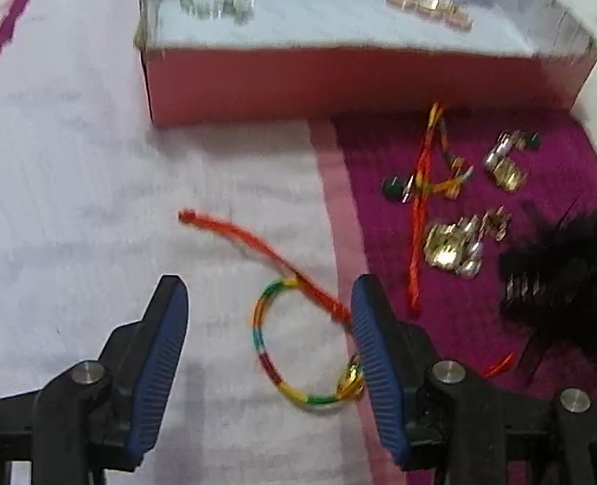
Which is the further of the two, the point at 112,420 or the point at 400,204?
the point at 400,204

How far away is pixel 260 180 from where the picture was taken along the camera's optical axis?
0.183 m

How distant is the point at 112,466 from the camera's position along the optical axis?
0.067m

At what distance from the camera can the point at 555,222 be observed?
0.192m

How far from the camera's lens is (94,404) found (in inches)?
2.77

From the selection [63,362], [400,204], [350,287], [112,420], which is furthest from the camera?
[400,204]

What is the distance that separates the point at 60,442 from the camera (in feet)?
0.194

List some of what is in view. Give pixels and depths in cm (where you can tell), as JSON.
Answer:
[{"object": "striped bedspread", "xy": [100, 183], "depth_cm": 17.0}, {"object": "rainbow cord bracelet", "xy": [297, 348]}]

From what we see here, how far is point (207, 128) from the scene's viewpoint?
7.60 inches

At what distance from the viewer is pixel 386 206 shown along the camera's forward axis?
185 mm

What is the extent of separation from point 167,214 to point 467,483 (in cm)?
14.5

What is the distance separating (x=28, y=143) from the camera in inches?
6.91

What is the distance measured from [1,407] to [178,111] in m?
0.149

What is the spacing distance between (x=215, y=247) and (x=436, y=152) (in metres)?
0.115

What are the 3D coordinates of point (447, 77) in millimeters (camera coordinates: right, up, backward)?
(73, 77, -192)

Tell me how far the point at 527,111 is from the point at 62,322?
0.263 m

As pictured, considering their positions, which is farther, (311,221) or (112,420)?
(311,221)

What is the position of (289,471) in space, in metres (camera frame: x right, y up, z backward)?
(-0.002, -0.077, -0.134)
